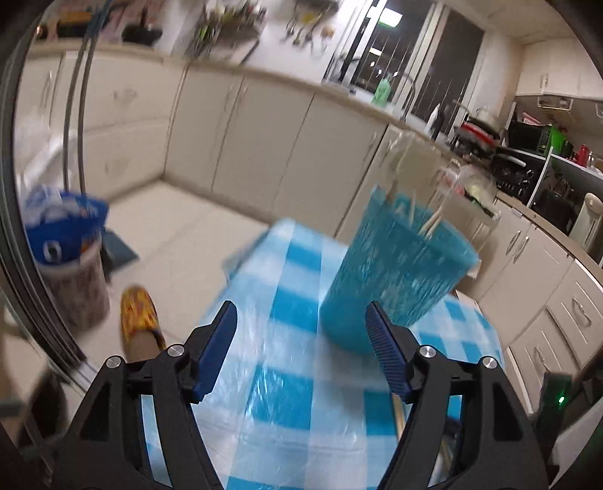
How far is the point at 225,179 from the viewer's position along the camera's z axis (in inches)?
47.93

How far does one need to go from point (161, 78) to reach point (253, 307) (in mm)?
1239

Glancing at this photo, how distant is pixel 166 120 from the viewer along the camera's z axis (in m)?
1.030

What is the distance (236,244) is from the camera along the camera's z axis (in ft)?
3.520

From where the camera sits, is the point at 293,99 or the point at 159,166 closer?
the point at 293,99

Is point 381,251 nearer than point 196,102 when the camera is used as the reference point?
Yes

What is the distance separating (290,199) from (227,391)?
1.115m

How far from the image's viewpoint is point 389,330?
9.0 centimetres

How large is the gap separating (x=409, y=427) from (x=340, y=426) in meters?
0.165

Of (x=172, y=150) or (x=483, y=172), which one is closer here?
(x=483, y=172)

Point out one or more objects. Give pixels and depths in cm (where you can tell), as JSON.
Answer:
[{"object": "yellow slipper", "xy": [138, 317], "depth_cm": 45.3}, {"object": "bin", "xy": [64, 226]}, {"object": "teal perforated basket", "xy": [396, 275], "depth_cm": 18.0}, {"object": "blue-and-white checked table", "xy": [286, 377], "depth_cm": 19.1}]

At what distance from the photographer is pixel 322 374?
207mm

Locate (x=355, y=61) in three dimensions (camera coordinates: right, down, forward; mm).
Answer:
(420, -1364, 1293)

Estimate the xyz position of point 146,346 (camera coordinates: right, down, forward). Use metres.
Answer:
(-0.350, 0.232, 0.407)

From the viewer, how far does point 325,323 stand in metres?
0.260

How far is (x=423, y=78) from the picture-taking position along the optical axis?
1241 mm

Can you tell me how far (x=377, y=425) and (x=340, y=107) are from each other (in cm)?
113.6

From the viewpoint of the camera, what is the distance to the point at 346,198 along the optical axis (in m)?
1.150
